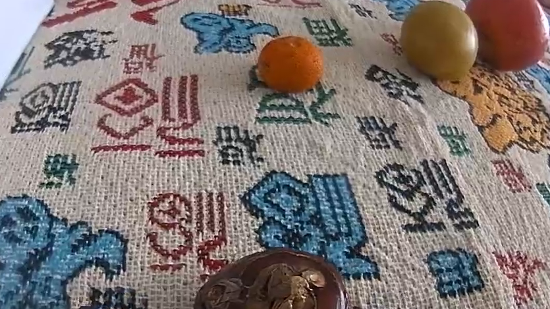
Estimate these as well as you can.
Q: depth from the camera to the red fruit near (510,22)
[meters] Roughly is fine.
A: About 0.20 m.
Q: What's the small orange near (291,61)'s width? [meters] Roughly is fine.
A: About 0.03 m.
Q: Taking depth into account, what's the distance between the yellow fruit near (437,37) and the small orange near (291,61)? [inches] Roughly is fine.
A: About 4 in.
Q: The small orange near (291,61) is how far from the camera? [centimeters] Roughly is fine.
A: About 19 cm.
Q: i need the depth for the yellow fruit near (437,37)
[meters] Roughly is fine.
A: About 0.20 m.
